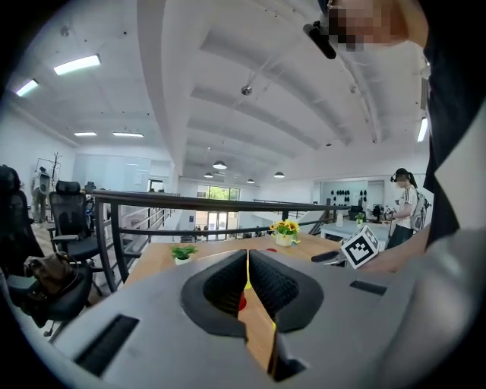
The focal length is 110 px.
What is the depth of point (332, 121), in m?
2.785
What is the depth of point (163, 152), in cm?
430.7
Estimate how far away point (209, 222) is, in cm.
683.9
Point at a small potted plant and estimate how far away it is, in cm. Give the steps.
Position in the image: (285, 230)
Edge pixels: (281, 220), (291, 244)
Span in pixels = √((291 − 281)² + (244 − 220)²) = 26 px
Actual span ≈ 16.4 cm
Depth = focal length × actual span ÷ span in pixels = 110 × 16.4 ÷ 26 = 69.4 cm
